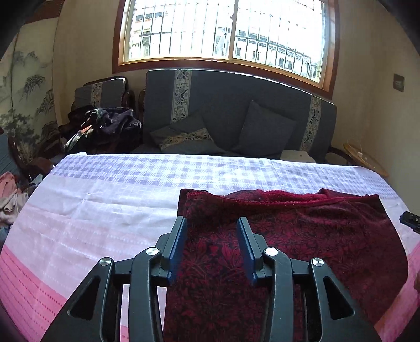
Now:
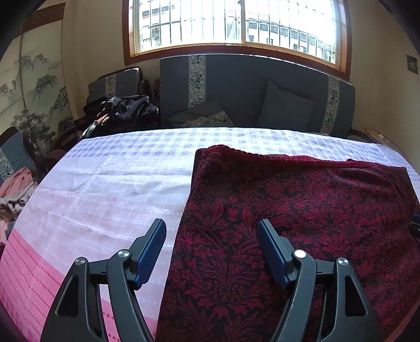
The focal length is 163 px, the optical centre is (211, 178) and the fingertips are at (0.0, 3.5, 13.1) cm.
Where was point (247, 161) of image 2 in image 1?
[226, 206]
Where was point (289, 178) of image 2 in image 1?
[261, 220]
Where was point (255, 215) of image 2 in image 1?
[233, 249]
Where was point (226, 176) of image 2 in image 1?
[208, 219]
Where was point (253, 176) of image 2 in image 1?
[230, 219]
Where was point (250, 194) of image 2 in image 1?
[228, 233]
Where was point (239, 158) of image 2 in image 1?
[219, 204]
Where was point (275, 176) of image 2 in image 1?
[249, 218]
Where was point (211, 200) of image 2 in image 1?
[196, 240]
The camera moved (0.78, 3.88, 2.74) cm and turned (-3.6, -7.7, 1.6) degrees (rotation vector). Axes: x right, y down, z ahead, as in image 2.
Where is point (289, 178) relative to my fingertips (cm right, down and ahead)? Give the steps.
Same point in image 1: (261, 220)
Lens distortion: too large to triangulate
Depth ≈ 15.3 cm
Right of the camera ≈ 8.0 cm
Down from the camera ≈ 0.0 cm
Offset = (right, down, depth) − fingertips = (8.0, 0.0, 15.3) − (0.0, 3.5, 13.1) = (8.0, -3.5, 2.2) cm
If I closed now, would that point be between the fingertips? no
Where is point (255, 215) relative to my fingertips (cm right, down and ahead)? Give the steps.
Same point in image 1: (233, 249)
Lens distortion: too large to triangulate
Depth ≈ 12.9 cm
Right of the camera ≈ 3.7 cm
Down from the camera ≈ 3.0 cm
Offset = (right, down, depth) − fingertips = (3.7, 3.0, 12.9) − (0.0, 3.5, 13.1) = (3.7, -0.5, -0.2) cm
If I closed now, would that point be between the fingertips? maybe
